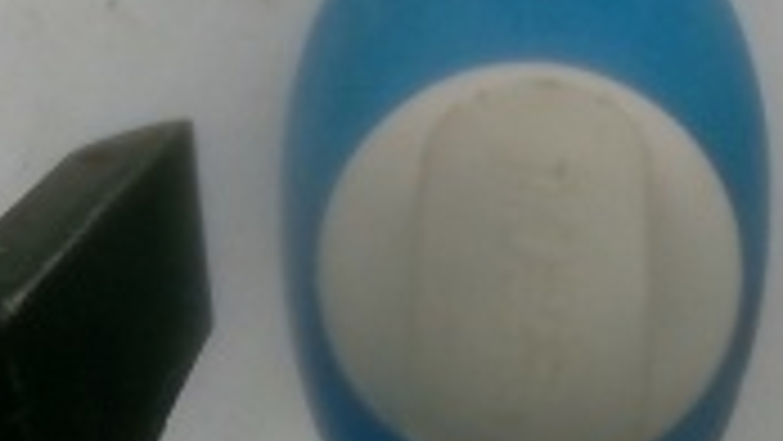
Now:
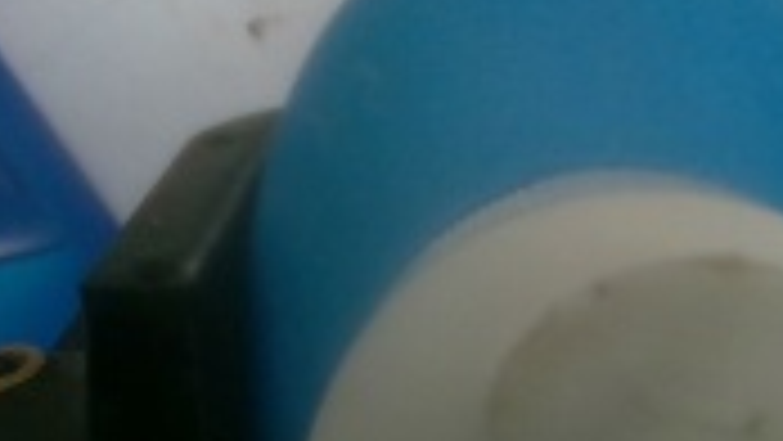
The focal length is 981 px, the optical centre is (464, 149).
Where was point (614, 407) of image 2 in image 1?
moved
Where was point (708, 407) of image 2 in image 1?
moved
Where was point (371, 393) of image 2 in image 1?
moved
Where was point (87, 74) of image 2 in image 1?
out of view
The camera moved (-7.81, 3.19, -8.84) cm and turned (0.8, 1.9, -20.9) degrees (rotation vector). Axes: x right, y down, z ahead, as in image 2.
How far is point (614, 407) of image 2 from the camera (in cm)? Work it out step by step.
Match in image 1: it moved, so can't triangulate
Depth by eye ≈ 5.8 cm
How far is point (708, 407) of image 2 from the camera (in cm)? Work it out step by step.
Match in image 1: it moved, so can't triangulate
Depth by eye ≈ 5.8 cm
